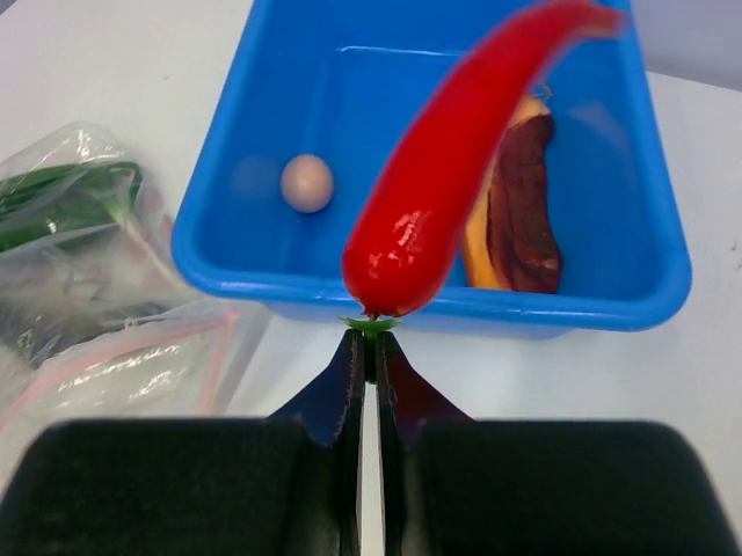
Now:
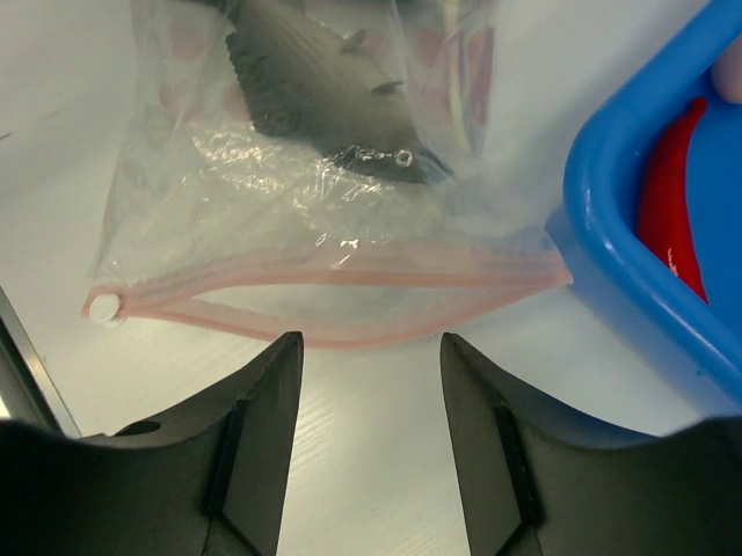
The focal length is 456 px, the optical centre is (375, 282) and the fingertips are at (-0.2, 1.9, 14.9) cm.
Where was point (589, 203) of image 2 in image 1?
[194, 271]
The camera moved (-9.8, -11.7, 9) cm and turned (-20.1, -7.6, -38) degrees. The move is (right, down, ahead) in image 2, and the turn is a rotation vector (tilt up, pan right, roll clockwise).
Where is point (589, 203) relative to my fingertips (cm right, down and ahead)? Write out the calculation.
Match in image 1: (194, 271)
Lens distortion: small
With the camera's turn undone = (194, 271) rotated by (20.1, 7.6, 38) degrees = (343, 16)
Disparity in x = 343 − 589 = -246 px
Pixels from centre = 343 − 375 = -32 px
Depth = (focal length × move right − pixels from centre × move ahead) ÷ disparity = (456 × (-9.8) − (-32) × 9) ÷ (-246) = (-4468.8 − (-288)) ÷ (-246) = -4180.8 ÷ (-246) = 17.0 cm
Right of the camera = (x − centre x) × depth ÷ focal length = (589 − 375) × 17.0 ÷ 456 = 8.0 cm
Down from the camera = (y − centre y) × depth ÷ focal length = (203 − 282) × 17.0 ÷ 456 = -2.9 cm
From the fingertips = (right, down, depth) − fingertips = (8.0, -2.9, 17.0) − (-0.2, 1.9, 14.9) = (8.2, -4.8, 2.1) cm
Would the fingertips close on that exact spot? no
